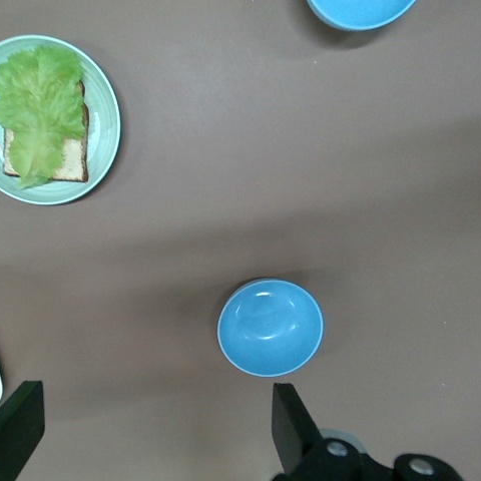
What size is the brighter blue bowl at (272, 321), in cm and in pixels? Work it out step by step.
Physical size ≈ 13.4 cm
Opposite edges: (221, 312), (318, 344)
Size in the image = √((318 − 221)² + (344 − 312)²) = 102 px
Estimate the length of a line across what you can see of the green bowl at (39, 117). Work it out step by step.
Physical size ≈ 19.9 cm
Opposite edges: (39, 35), (39, 203)
Size in the image = 203 − 35 = 168 px
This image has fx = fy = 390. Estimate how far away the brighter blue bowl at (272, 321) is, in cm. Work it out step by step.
Depth = focal length × physical size ÷ size in the image = 390 × 13.4 ÷ 102 = 51.2 cm
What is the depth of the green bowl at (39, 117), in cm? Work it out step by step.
Depth = focal length × physical size ÷ size in the image = 390 × 19.9 ÷ 168 = 46.2 cm
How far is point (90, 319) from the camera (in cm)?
56.0
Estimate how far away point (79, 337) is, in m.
0.567
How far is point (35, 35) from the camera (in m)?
0.449
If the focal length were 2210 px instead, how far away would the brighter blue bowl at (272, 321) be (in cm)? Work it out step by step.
Depth = focal length × physical size ÷ size in the image = 2210 × 13.4 ÷ 102 = 290.3 cm
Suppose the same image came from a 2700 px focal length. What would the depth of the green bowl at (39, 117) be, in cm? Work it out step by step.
Depth = focal length × physical size ÷ size in the image = 2700 × 19.9 ÷ 168 = 319.8 cm
